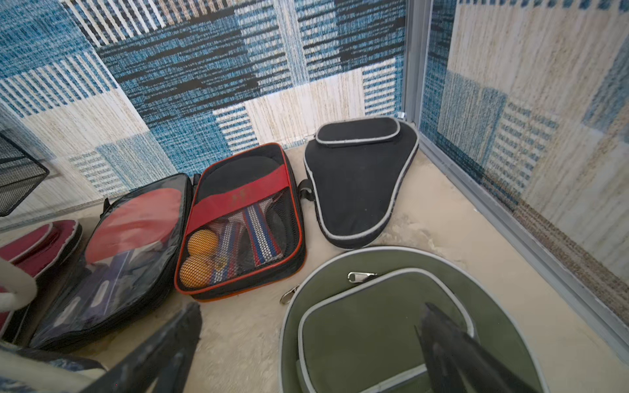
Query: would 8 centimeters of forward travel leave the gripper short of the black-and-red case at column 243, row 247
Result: yes
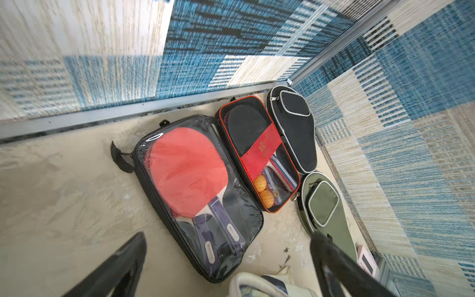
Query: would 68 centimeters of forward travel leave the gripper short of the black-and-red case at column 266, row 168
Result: no
